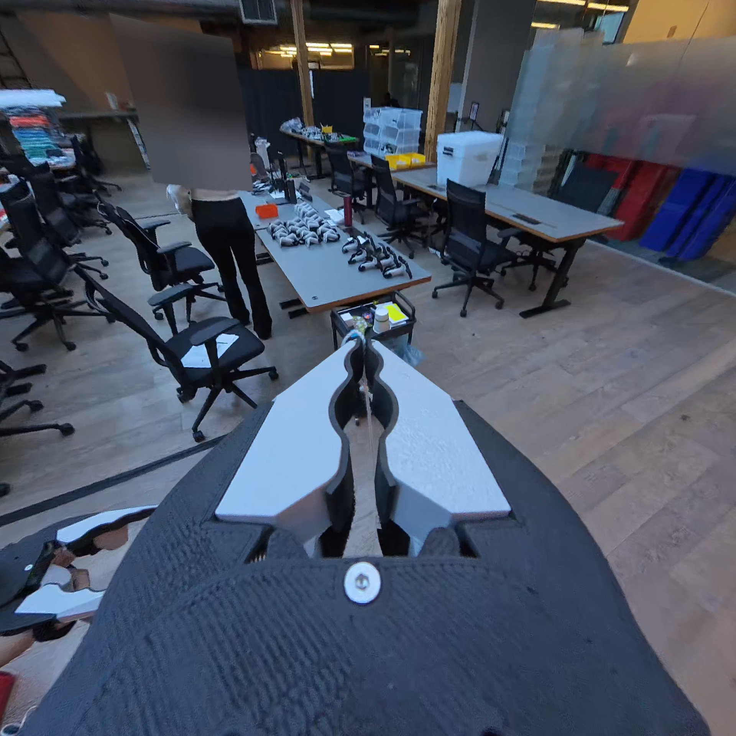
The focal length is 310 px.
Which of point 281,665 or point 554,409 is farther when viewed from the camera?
point 554,409

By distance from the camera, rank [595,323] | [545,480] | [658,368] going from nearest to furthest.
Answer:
[545,480] < [658,368] < [595,323]

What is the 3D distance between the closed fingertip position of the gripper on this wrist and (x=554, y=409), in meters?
2.247

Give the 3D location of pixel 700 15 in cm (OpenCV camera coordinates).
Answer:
(290.6, -308.7, 270.1)

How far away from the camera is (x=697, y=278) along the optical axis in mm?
3302

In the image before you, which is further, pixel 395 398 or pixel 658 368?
pixel 658 368

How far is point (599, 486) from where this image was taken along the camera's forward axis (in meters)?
1.633

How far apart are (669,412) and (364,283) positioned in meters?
2.127

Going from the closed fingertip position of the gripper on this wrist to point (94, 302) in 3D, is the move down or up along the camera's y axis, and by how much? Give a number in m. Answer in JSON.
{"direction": "up", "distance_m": 0.270}

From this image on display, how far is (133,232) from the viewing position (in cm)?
220.8

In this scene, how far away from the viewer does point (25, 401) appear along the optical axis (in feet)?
6.510

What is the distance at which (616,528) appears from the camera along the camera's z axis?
1.481m

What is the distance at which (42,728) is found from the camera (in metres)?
0.040

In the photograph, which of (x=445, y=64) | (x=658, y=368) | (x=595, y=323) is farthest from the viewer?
(x=445, y=64)

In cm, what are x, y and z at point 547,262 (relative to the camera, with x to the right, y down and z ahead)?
(186.7, -109.6, 320.4)

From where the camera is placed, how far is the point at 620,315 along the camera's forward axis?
281.6 cm

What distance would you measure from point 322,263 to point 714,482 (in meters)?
2.486

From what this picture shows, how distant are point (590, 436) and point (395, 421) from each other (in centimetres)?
225.2

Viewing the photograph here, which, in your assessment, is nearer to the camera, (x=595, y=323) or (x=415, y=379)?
(x=415, y=379)

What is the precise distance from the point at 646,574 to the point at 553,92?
513.5 cm

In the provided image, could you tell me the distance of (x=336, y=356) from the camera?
0.383 feet

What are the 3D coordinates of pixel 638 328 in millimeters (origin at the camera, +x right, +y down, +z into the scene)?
(2320, -337, 2652)

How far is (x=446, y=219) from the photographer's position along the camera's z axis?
12.952ft

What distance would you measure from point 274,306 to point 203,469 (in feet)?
10.021

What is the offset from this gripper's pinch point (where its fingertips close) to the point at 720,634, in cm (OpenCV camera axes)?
(136.9, 104.9, 104.6)

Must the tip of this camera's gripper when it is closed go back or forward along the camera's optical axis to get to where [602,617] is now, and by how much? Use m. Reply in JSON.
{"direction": "back", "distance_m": 0.104}

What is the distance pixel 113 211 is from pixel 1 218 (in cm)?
102.0
